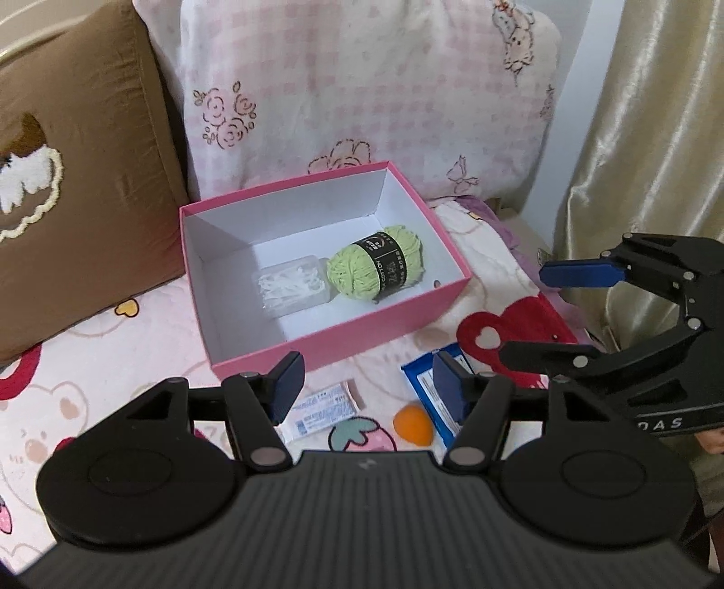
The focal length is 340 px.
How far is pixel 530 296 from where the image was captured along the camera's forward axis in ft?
1.56

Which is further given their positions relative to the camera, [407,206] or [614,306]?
[614,306]

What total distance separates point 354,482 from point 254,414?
36mm

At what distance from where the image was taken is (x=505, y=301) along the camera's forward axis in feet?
1.54

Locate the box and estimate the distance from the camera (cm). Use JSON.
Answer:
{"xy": [343, 335], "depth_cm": 32.5}

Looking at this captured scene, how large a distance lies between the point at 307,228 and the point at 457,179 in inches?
10.03

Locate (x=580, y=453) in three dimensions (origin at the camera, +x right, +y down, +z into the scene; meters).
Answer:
(0.044, 0.035, 0.052)

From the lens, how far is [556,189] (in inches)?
33.15

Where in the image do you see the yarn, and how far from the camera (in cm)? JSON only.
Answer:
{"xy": [370, 268], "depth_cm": 38.8}

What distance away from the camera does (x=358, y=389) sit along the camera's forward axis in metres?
0.38

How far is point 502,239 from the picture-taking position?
0.53m

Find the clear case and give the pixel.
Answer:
(294, 290)

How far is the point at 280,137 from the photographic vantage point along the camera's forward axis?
36.5 centimetres

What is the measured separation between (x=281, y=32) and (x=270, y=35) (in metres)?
0.01

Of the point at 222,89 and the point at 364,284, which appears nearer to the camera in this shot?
the point at 222,89

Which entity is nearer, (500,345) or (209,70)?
(209,70)

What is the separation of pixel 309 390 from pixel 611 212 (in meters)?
0.71

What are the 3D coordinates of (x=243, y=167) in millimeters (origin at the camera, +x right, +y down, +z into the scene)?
(-145, -133, 366)

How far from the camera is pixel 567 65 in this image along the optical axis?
0.63 m

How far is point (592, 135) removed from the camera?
0.53m

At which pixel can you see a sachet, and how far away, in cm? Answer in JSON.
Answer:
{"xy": [324, 407], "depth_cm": 34.5}
